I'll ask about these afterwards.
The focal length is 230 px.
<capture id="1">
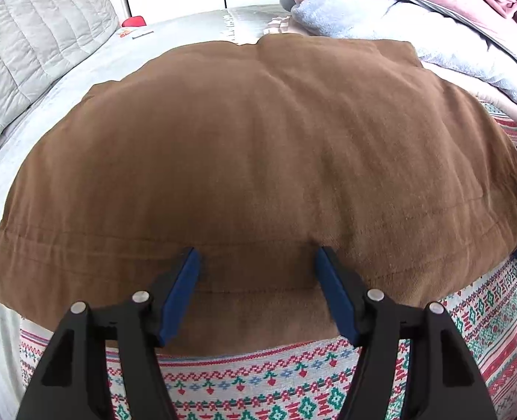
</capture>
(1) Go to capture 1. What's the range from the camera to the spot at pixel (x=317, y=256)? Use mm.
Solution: 104 mm
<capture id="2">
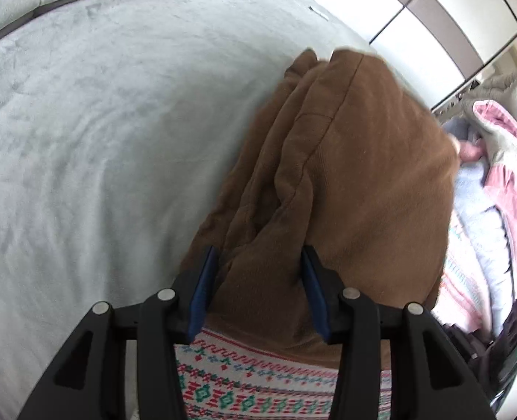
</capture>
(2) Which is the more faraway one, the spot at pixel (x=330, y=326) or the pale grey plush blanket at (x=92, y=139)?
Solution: the pale grey plush blanket at (x=92, y=139)
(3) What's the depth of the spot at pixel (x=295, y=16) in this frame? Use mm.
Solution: 471 mm
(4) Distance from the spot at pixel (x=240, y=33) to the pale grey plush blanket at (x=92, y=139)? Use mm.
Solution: 296 mm
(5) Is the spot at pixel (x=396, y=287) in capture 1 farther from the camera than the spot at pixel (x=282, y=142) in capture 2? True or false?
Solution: false
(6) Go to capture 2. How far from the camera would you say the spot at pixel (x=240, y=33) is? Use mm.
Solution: 282 mm
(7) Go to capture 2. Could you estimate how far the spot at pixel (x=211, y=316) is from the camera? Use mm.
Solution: 104 mm
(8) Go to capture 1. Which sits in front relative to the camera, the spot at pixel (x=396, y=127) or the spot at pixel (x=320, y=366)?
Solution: the spot at pixel (x=320, y=366)
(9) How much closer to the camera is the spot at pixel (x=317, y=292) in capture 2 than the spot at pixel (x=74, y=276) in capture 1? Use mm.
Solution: 24 mm
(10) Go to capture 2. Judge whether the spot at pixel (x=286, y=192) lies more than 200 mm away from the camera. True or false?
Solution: false
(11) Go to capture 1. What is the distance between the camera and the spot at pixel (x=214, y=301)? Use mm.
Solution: 106 mm
